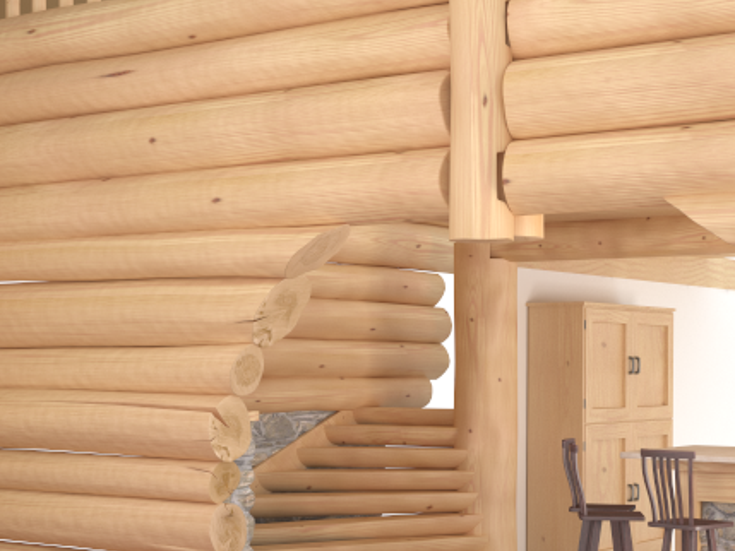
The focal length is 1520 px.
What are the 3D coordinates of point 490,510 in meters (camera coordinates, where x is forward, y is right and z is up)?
(12.88, 1.06, -2.02)

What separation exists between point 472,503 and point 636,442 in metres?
2.05

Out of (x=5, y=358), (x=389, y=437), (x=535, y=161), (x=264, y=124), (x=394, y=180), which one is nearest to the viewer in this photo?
(x=535, y=161)

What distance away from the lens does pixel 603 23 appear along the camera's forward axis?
345 inches

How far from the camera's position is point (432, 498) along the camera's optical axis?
12732 mm

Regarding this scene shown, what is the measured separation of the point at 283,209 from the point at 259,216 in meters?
0.23

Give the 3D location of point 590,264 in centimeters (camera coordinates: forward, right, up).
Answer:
(1468, 216, 11)

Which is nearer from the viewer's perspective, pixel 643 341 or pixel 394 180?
pixel 394 180

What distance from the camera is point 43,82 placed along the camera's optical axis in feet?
37.9

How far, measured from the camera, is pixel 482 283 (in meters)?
13.0

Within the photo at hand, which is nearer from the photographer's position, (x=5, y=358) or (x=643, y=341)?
(x=5, y=358)

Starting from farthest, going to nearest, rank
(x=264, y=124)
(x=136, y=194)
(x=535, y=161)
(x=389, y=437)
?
1. (x=389, y=437)
2. (x=136, y=194)
3. (x=264, y=124)
4. (x=535, y=161)

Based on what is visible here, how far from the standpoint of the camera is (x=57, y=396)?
11305 millimetres

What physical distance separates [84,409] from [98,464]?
1.34 ft

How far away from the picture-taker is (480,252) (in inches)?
512

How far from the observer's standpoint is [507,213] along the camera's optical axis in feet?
29.9

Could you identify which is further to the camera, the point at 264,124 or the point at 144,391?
the point at 144,391

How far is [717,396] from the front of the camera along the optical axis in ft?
55.8

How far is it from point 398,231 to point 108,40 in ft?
12.6

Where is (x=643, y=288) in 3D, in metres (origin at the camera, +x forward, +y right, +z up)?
(15.59, 2.84, -0.13)

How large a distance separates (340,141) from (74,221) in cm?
245

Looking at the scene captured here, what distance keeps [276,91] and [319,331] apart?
136 inches

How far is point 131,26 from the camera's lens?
11.0 metres
